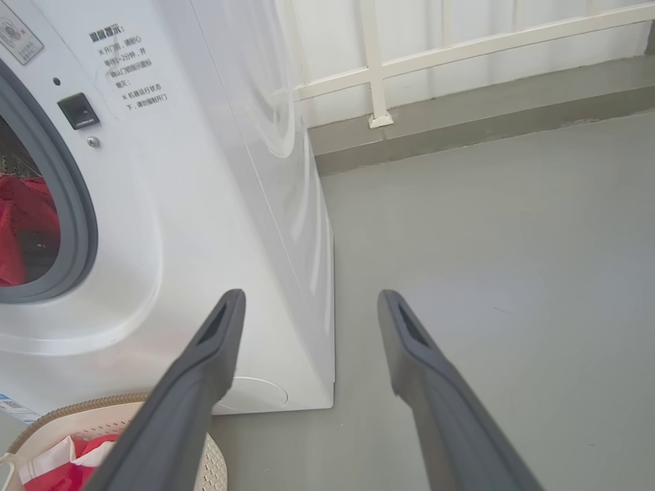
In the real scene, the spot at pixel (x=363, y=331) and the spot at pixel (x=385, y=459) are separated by 18.5 cm, point to point.
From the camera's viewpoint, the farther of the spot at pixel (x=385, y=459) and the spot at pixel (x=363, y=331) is the spot at pixel (x=363, y=331).
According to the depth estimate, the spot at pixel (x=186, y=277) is 28.9 cm from the camera.
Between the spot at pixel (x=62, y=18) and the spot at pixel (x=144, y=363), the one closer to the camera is the spot at pixel (x=62, y=18).
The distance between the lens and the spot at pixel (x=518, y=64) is 97.0 cm.
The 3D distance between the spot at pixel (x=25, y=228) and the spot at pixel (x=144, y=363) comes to 20.9 cm.
